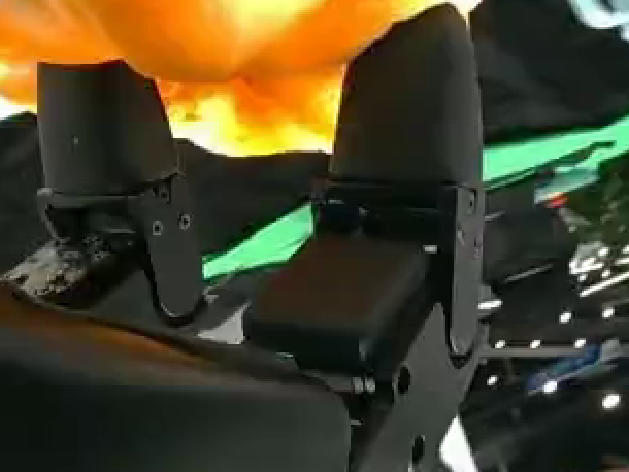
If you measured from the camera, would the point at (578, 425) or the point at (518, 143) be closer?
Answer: point at (518, 143)
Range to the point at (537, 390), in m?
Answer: 5.36
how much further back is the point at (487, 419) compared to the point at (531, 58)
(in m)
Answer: 4.50
